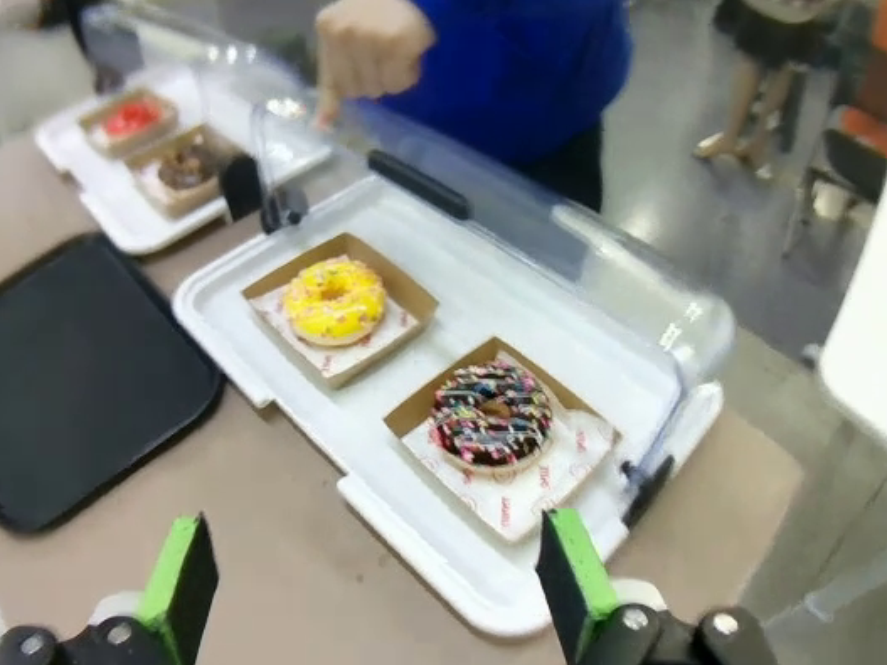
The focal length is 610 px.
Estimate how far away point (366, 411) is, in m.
0.508
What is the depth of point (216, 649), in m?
0.380
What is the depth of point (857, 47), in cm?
241.7
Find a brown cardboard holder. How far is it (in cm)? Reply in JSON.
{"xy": [416, 302], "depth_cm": 55.9}
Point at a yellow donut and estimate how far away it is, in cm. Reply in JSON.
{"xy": [337, 298], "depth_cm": 54.3}
